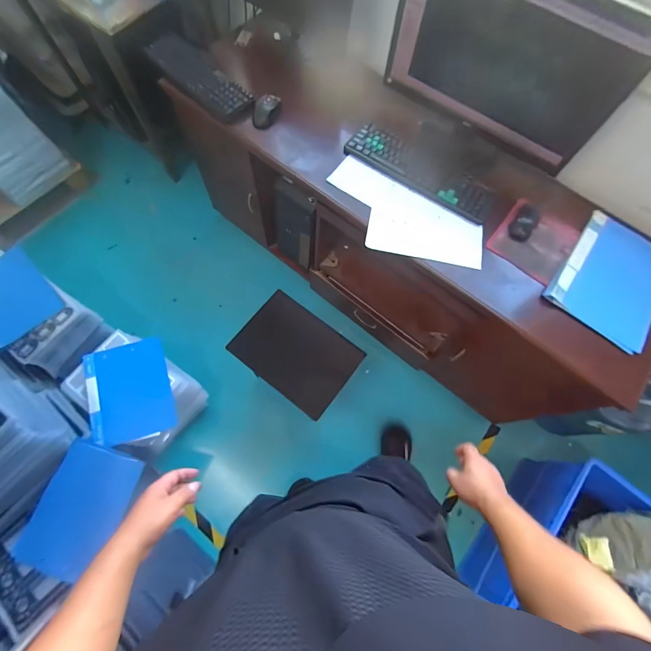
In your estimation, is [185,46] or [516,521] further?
[185,46]

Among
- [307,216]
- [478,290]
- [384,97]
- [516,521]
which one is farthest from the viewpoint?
[307,216]

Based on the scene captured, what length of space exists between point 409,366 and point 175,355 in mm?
925

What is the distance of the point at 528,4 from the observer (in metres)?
0.704

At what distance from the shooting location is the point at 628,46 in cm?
63.5

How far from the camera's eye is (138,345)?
112.7 cm

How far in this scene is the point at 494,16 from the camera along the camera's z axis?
0.745m

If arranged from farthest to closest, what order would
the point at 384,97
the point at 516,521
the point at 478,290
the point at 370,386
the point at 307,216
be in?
the point at 370,386 > the point at 307,216 > the point at 384,97 > the point at 478,290 > the point at 516,521

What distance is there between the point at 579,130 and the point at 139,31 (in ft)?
4.585

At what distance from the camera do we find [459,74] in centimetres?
86.1

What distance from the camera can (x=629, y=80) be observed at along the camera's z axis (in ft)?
2.166

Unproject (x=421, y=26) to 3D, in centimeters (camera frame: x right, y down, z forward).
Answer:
(22.9, -71.3, 81.6)

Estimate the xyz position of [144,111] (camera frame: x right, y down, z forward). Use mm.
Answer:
(-731, -864, 1384)

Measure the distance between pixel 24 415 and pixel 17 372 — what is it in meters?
0.282

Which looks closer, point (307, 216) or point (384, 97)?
point (384, 97)

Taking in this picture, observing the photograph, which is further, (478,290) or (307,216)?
(307,216)

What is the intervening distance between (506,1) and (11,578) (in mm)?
1768

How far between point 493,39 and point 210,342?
1.285 meters

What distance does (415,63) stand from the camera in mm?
880

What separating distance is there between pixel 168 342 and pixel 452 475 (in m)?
1.151

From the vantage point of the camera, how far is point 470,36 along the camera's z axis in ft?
2.598

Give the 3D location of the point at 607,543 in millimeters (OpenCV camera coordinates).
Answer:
(744, 573, 902)

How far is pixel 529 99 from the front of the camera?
32.16 inches
